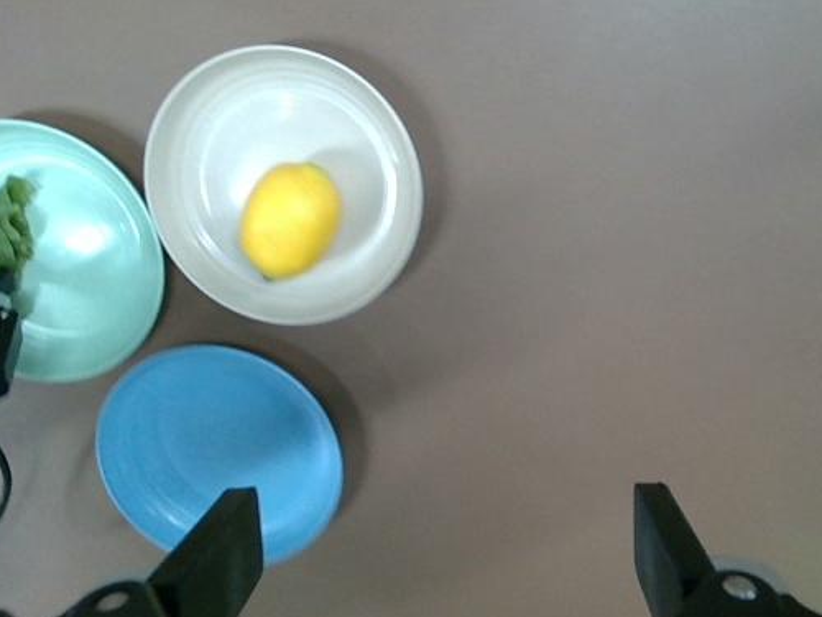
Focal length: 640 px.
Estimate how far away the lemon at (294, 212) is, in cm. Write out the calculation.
Real span ≈ 7.6 cm
Opposite edges: (248, 259), (329, 178)
Apparent span = √((329 − 248)² + (259 − 178)²) = 115 px
Distance = focal length × real span ÷ apparent span = 640 × 7.6 ÷ 115 = 42.3 cm
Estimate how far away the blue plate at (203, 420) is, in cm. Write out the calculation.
Real span ≈ 19.8 cm
Opposite edges: (98, 435), (341, 466)
Apparent span = √((341 − 98)² + (466 − 435)²) = 245 px
Distance = focal length × real span ÷ apparent span = 640 × 19.8 ÷ 245 = 51.7 cm
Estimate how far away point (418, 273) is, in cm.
48.5
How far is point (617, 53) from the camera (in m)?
0.441
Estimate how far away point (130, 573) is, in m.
0.566
